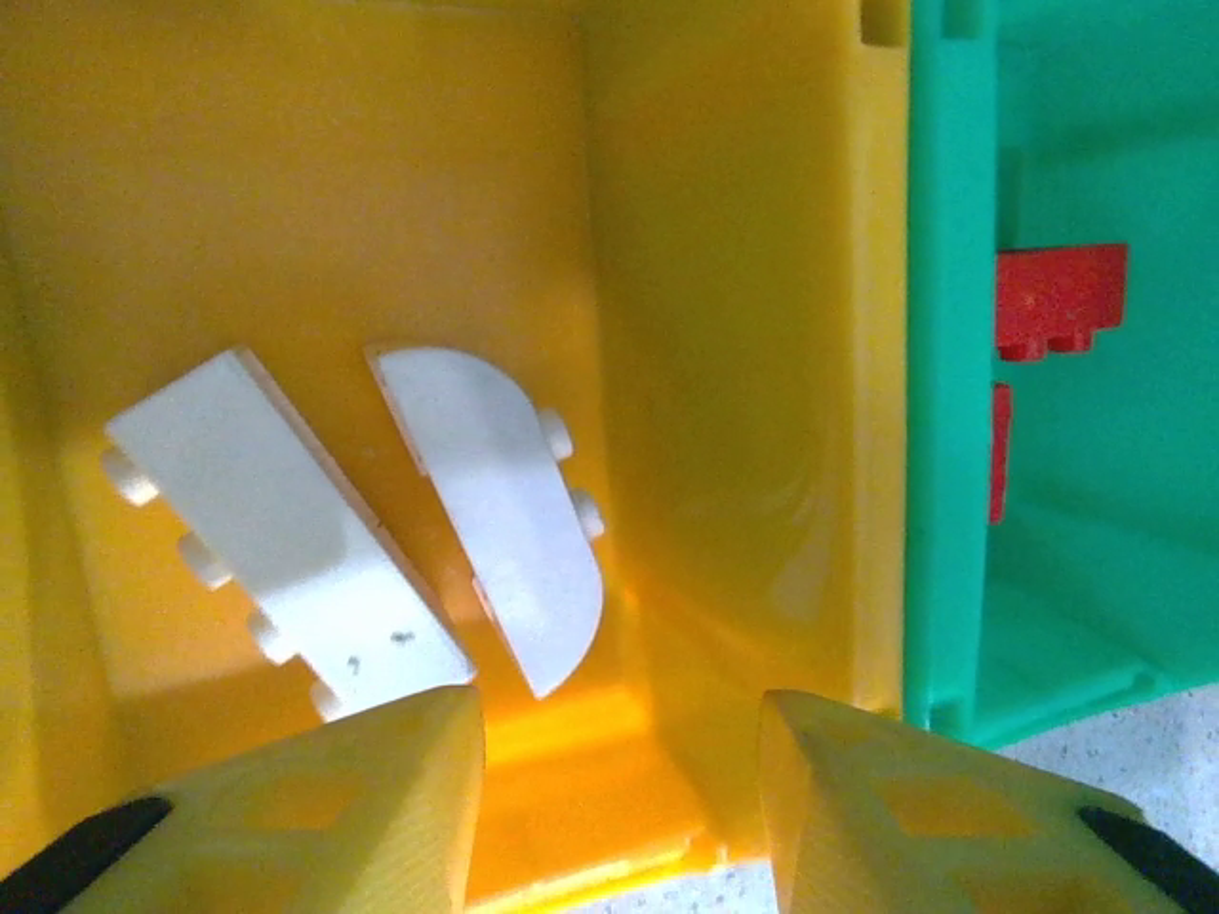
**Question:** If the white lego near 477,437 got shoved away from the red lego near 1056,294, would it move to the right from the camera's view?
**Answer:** no

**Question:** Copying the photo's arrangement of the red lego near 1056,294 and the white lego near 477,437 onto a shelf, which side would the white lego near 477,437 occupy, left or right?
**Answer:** left

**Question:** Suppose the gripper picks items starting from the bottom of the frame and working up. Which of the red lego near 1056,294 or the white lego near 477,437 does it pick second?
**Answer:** the red lego

